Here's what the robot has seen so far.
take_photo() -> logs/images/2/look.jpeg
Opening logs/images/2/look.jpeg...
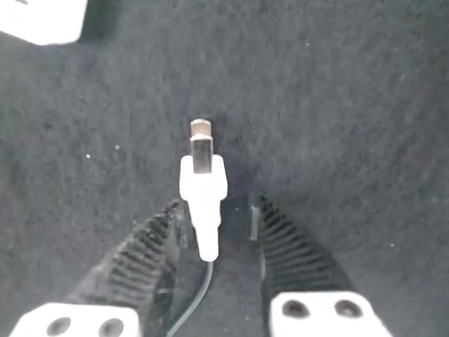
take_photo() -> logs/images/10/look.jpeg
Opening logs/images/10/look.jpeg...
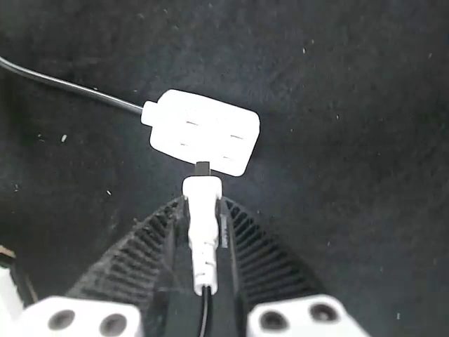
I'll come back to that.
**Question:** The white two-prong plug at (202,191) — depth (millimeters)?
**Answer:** 132 millimeters

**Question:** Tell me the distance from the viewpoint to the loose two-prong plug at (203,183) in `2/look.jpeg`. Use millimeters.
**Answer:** 99 millimeters

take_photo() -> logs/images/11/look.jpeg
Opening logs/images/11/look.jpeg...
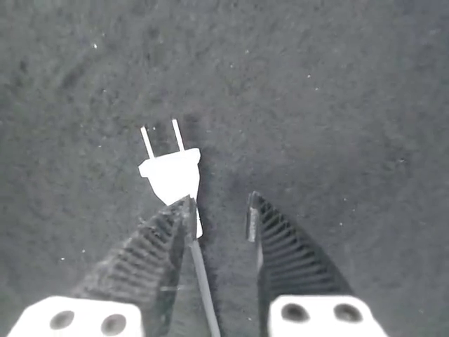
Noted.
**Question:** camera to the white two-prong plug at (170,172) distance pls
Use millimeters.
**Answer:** 136 millimeters

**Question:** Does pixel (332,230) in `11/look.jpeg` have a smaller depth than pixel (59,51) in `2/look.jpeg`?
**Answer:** No

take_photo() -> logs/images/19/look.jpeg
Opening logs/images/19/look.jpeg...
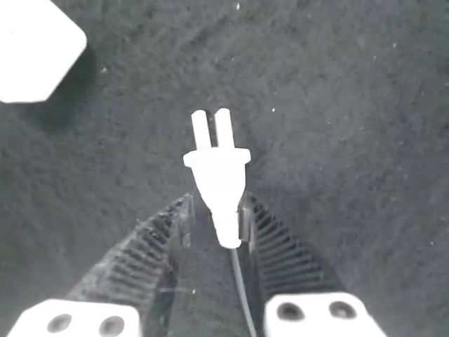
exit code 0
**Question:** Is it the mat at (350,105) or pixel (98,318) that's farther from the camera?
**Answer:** The mat at (350,105)

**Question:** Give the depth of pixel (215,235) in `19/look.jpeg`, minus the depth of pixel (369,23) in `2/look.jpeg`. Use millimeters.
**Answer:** 36 millimeters

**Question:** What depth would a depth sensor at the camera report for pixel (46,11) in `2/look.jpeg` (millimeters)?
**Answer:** 81 millimeters

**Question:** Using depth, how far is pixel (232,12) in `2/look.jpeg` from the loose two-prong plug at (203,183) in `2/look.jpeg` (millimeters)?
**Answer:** 53 millimeters

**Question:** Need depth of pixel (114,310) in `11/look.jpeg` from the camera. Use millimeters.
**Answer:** 74 millimeters

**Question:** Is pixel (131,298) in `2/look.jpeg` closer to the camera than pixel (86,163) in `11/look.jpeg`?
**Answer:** Yes

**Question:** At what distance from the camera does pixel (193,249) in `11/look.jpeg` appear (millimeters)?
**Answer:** 148 millimeters

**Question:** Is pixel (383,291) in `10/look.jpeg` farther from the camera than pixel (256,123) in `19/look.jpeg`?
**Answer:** Yes

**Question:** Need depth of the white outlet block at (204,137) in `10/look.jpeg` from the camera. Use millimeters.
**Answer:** 151 millimeters

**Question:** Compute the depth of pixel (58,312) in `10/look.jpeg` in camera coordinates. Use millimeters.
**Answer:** 75 millimeters

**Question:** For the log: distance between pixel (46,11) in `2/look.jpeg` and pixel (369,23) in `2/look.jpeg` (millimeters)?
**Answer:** 93 millimeters

